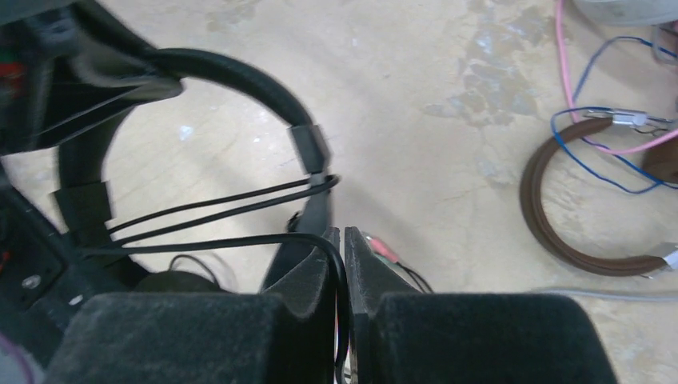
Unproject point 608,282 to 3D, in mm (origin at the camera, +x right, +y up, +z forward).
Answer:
(259, -84, 338)

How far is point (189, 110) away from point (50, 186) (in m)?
0.189

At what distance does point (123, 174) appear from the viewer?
1.292 ft

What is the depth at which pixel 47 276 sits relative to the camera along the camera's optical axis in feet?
1.246

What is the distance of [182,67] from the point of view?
165mm

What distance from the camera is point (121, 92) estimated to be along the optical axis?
0.534 feet

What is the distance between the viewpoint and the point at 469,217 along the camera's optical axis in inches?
14.00

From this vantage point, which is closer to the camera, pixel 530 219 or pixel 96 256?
pixel 96 256

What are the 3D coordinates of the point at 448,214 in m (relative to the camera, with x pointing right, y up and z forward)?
(0.106, -0.017, 0.358)

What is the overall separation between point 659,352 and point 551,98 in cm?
26.7

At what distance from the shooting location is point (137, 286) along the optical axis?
0.216 metres

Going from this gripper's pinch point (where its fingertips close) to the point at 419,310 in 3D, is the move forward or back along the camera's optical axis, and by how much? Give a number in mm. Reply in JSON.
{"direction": "back", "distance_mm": 116}

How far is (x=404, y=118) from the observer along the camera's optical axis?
369 mm

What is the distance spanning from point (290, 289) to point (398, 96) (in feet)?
1.067

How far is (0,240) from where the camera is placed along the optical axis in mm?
384

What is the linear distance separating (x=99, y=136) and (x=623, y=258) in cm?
44.8

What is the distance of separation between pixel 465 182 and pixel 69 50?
1.081 feet

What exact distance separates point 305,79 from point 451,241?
0.766 ft

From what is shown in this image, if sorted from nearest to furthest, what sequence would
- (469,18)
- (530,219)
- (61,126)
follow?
(61,126) → (530,219) → (469,18)

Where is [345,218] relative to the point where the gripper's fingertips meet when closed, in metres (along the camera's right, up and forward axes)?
(0.002, -0.007, 0.217)

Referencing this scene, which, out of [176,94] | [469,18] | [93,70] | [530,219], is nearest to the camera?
[93,70]

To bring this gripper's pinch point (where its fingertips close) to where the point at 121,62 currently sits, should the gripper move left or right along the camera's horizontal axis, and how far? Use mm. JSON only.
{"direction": "left", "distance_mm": 92}

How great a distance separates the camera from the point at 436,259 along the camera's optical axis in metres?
0.355

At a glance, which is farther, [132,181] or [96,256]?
[132,181]

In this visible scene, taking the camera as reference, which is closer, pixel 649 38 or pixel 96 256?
pixel 96 256

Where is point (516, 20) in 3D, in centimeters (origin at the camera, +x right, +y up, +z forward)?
(18.2, 18.9, 36.6)

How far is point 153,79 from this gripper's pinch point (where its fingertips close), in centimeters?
11.8
